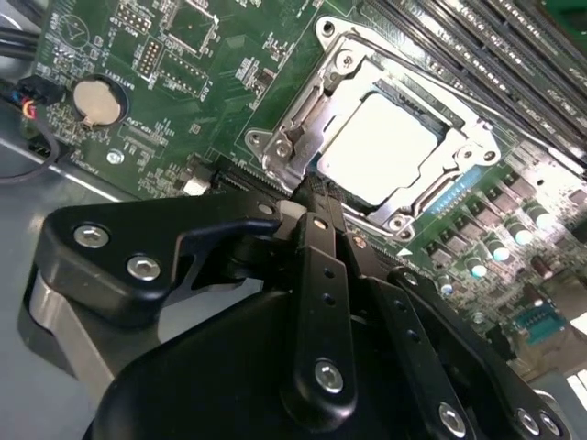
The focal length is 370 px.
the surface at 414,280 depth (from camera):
11.8cm
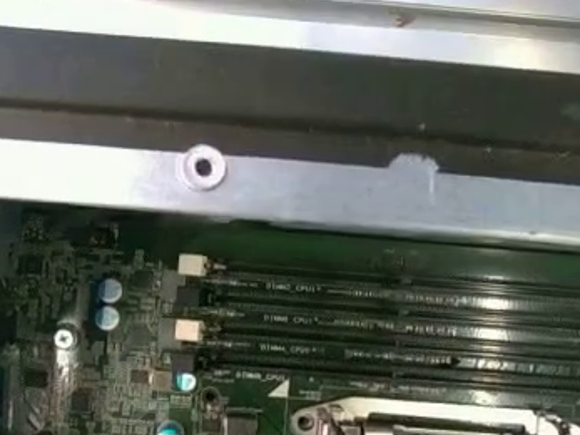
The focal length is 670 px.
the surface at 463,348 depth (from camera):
22.4cm
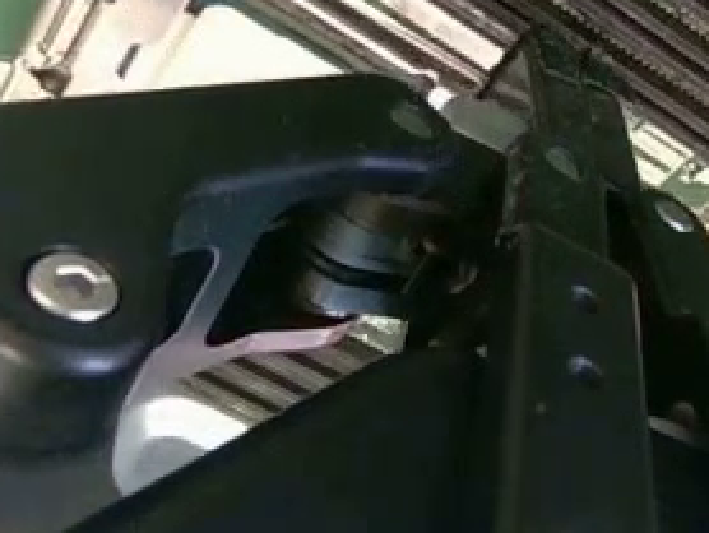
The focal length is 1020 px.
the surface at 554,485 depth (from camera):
7.0cm
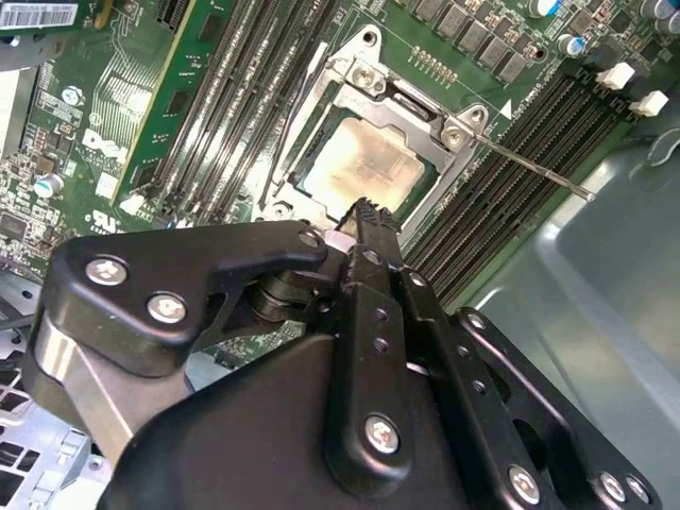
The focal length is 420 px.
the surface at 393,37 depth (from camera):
16.4cm
